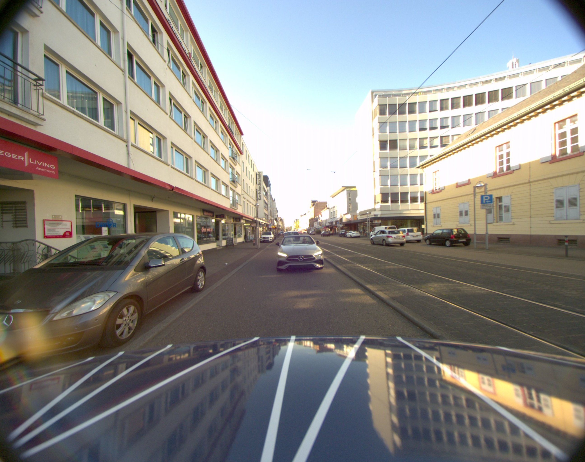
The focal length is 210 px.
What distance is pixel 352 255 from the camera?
12.5m

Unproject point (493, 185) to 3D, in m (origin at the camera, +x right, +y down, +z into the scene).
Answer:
(16.03, -3.80, 16.46)

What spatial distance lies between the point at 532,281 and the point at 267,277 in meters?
7.95

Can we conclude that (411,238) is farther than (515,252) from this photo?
Yes

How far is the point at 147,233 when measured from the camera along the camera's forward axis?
1204 cm

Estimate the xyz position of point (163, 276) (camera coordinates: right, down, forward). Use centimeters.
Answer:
(-240, 81, 380)

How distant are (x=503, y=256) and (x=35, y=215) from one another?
63.2 feet

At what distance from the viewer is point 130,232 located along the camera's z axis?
8.45 m

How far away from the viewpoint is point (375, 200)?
39.1 m

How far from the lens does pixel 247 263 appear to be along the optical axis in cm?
1112

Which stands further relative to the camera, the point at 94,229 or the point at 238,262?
the point at 238,262

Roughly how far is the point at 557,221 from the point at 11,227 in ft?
80.2

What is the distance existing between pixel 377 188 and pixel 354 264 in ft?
110

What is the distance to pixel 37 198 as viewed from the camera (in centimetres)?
533

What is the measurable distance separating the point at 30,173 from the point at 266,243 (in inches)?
991

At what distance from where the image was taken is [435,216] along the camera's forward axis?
23.3 metres

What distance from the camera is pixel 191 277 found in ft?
16.3

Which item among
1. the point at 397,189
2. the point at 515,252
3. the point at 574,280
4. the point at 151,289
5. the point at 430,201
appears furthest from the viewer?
the point at 397,189

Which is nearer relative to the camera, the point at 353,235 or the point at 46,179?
the point at 46,179

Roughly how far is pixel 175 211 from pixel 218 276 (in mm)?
6228

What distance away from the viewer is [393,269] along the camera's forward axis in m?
8.02

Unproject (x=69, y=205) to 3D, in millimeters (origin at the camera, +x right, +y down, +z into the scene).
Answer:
(-6652, -811, 6087)

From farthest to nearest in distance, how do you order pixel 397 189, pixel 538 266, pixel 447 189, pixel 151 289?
pixel 397 189
pixel 447 189
pixel 538 266
pixel 151 289
